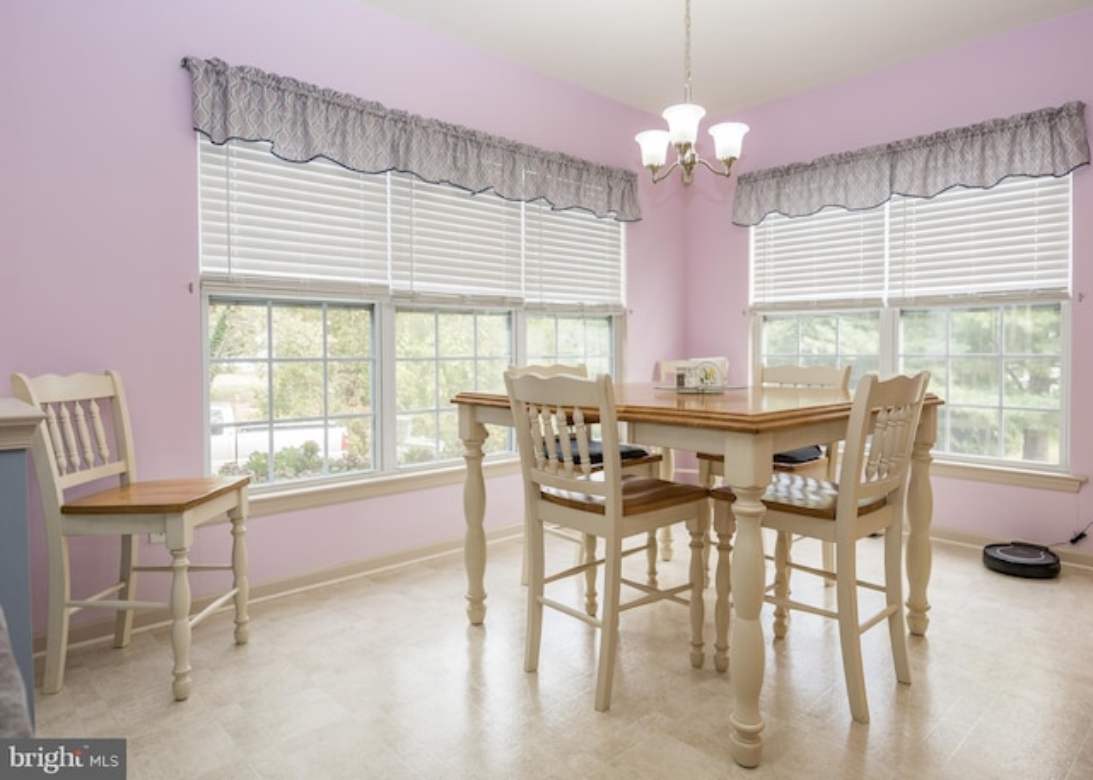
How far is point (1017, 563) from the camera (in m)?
3.169
